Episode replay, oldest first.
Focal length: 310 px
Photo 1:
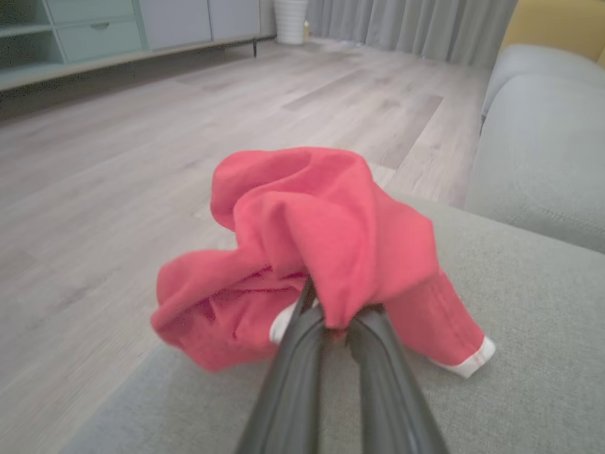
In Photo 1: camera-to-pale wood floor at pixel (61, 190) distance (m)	1.0
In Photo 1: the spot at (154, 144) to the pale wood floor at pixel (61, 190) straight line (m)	0.4
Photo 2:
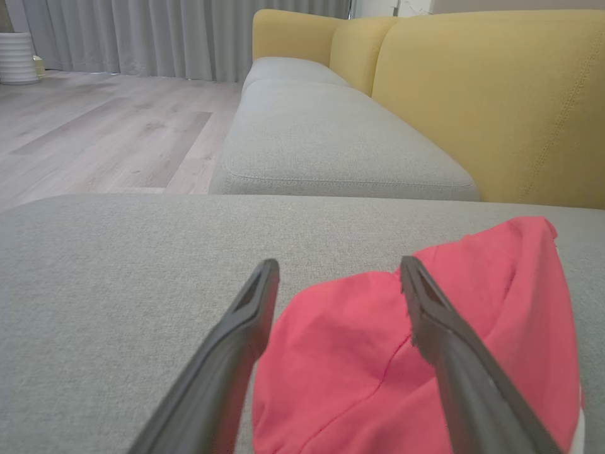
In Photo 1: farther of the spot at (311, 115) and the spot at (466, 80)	spot at (466, 80)
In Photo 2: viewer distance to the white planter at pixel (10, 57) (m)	2.5
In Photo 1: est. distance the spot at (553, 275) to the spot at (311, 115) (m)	1.5
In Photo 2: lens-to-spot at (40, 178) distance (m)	1.2
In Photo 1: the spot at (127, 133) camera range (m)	1.3
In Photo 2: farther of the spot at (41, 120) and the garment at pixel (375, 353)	spot at (41, 120)
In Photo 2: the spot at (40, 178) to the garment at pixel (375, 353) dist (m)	1.5
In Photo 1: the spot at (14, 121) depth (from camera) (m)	1.4
